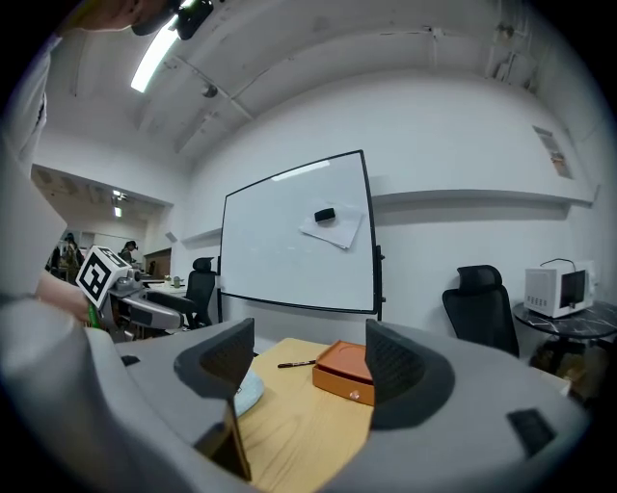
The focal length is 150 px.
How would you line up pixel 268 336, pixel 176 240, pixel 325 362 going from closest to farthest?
pixel 325 362 → pixel 268 336 → pixel 176 240

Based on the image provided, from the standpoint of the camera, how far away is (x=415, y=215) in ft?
2.671

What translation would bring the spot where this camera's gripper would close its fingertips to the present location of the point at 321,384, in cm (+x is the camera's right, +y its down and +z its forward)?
(4.0, 28.8, 18.4)

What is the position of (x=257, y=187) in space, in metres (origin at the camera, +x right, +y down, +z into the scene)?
(-0.380, -0.474, 1.005)

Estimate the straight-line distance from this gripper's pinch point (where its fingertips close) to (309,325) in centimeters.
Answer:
107.1

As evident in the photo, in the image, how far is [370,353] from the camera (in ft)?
0.251

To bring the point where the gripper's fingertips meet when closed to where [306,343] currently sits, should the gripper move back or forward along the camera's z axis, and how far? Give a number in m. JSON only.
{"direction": "forward", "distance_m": 0.456}

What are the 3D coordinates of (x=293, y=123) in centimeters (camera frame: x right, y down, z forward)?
(-14.9, -125.4, 116.4)

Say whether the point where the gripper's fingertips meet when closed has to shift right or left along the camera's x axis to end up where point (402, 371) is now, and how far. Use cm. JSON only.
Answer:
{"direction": "right", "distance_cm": 5.0}

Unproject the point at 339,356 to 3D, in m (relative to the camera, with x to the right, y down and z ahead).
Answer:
(0.087, 0.296, 0.348)

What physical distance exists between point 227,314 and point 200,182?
201.7 cm

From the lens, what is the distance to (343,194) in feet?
2.404

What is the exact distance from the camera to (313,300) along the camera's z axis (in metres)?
0.751

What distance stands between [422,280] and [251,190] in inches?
53.31

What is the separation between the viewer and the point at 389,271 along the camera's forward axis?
0.855 meters

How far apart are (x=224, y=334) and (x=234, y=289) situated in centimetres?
111.0

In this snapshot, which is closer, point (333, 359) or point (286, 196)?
point (333, 359)

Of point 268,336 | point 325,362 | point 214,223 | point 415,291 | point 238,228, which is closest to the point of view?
point 325,362

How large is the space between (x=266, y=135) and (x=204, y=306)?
1880 mm

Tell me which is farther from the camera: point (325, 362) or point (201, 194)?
point (201, 194)

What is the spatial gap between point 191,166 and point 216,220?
74.94 inches

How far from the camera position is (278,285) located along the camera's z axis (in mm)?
851

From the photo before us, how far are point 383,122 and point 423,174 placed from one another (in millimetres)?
530

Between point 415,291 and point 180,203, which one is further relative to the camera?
point 180,203

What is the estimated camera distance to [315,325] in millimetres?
1021

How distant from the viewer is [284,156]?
1.144 meters

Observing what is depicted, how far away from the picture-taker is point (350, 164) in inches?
28.77
